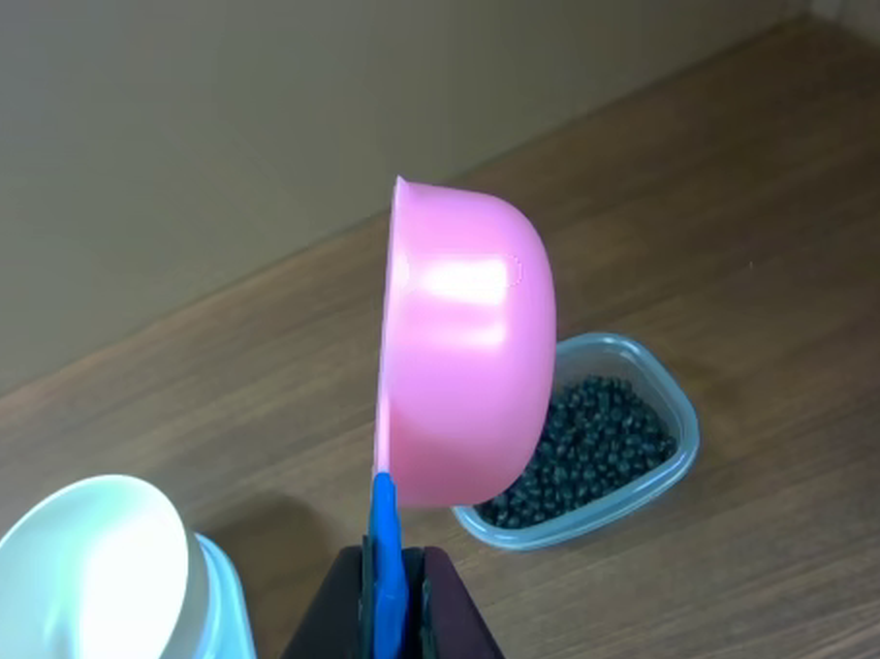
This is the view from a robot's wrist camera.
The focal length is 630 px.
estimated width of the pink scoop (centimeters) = 3.1
